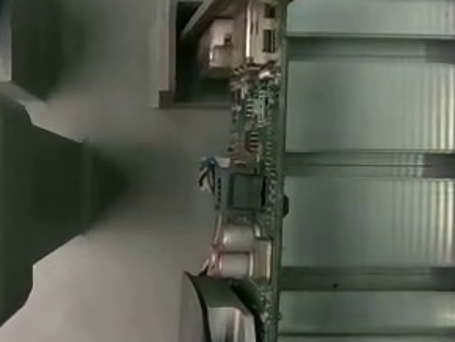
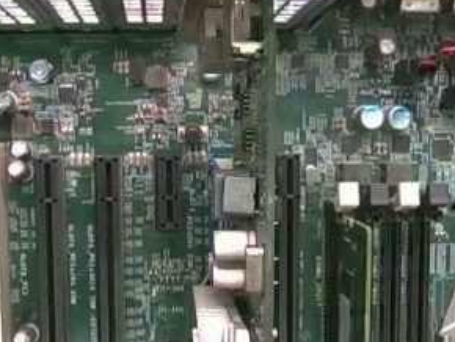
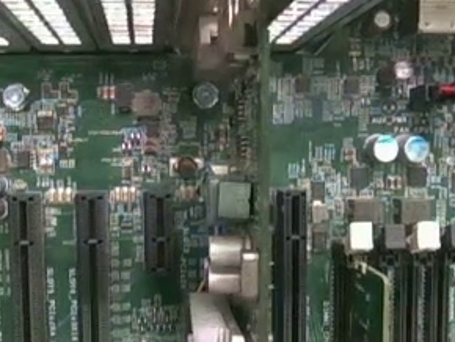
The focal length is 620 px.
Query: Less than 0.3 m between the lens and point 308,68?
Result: Yes
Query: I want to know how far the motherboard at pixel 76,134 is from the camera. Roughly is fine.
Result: 0.19 m
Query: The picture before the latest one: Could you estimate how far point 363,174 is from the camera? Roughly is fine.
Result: 0.22 m
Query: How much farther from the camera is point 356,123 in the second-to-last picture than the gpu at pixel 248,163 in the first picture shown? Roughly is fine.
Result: 0.07 m
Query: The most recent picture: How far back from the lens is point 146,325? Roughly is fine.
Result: 0.19 m
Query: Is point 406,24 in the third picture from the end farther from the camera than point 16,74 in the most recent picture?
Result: Yes
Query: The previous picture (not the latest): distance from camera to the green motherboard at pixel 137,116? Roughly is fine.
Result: 0.21 m
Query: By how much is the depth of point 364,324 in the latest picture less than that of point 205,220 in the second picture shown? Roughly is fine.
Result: 0.04 m
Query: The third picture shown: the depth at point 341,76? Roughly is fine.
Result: 0.20 m
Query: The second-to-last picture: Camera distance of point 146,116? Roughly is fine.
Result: 0.21 m
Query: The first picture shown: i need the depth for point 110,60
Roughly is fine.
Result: 0.20 m
